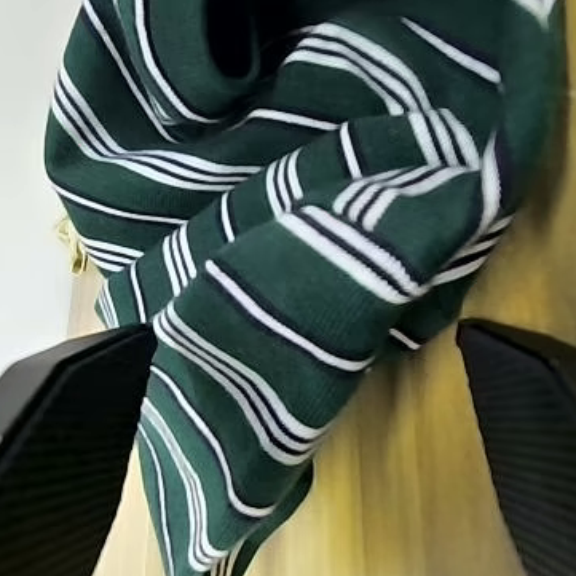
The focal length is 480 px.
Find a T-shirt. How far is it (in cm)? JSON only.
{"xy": [302, 182], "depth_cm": 11.2}
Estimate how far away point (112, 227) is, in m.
0.156
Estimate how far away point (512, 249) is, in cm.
11.2
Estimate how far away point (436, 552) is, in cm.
12.0
